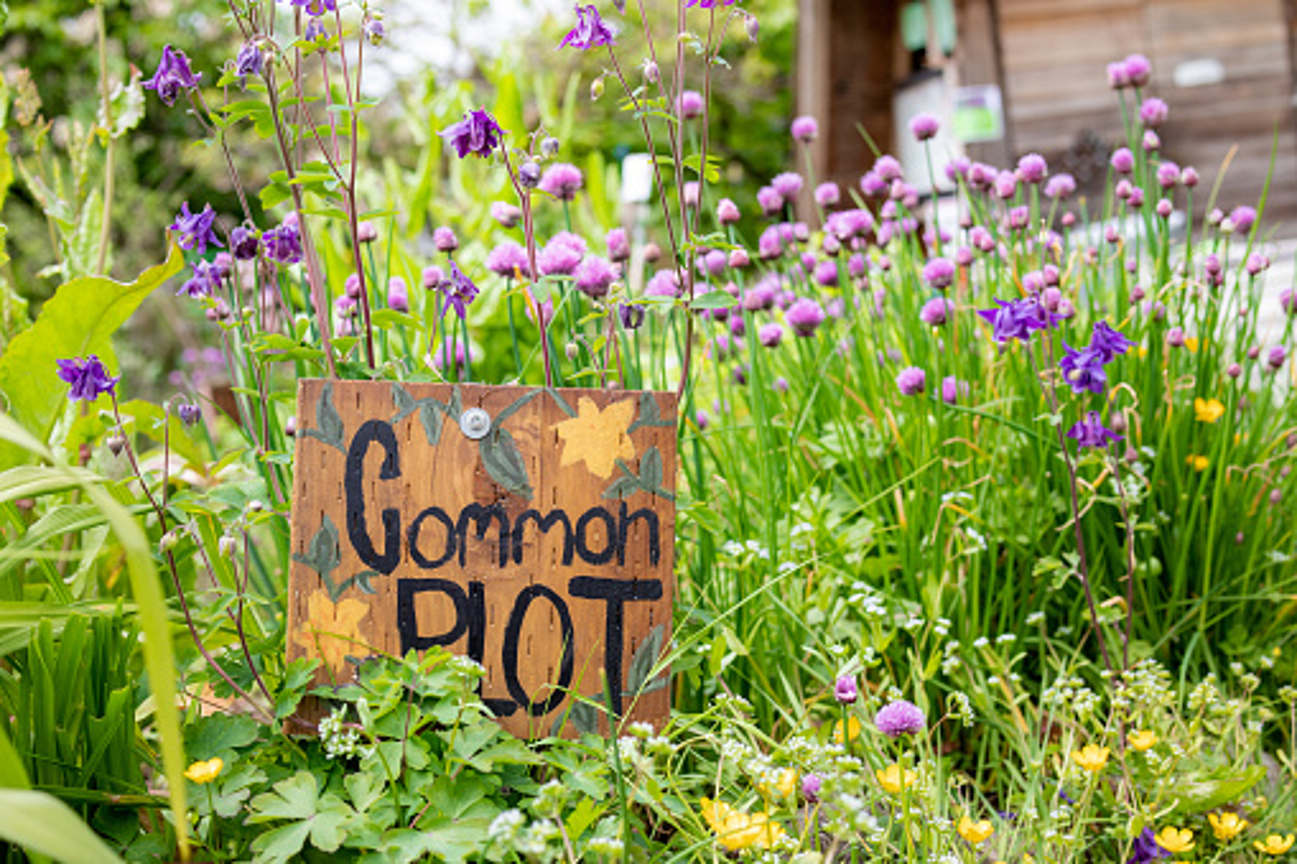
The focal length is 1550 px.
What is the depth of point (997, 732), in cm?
102.4
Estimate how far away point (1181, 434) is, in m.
1.171
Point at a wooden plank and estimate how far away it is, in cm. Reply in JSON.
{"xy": [487, 539], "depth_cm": 88.9}
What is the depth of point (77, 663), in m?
0.856
